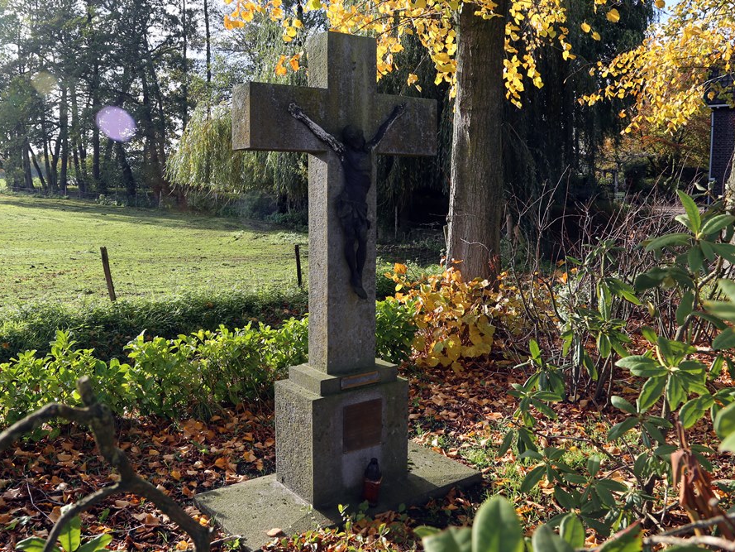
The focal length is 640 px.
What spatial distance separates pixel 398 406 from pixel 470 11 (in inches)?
192

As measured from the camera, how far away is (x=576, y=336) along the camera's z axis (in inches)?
142

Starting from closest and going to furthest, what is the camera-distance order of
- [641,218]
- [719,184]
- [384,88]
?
[641,218] < [384,88] < [719,184]

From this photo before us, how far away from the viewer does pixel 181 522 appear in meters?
1.16

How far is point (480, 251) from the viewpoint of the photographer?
737 centimetres

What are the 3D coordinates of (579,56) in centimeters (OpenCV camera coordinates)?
(429, -444, 1305)

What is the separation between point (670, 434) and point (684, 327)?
8.36 feet

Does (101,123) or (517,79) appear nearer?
(517,79)

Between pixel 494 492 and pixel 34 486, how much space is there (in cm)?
291

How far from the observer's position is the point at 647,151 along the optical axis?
28.4 meters

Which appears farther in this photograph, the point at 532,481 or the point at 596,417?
the point at 596,417

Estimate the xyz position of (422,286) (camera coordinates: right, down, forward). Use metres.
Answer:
(0.58, 0.12, 6.87)

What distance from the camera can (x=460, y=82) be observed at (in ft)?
23.7

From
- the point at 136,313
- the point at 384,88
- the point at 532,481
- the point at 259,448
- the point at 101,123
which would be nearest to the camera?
the point at 532,481

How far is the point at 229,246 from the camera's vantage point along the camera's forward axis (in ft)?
64.8

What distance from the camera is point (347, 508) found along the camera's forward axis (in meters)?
3.86

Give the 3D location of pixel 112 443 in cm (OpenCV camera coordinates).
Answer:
(-40, 26, 101)

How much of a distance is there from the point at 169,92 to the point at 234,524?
3553 cm

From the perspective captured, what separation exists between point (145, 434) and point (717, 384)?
16.1 feet

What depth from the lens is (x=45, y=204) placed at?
1250 inches

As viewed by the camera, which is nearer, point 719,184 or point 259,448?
point 259,448

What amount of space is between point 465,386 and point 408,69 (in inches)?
344

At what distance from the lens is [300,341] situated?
5.76 meters
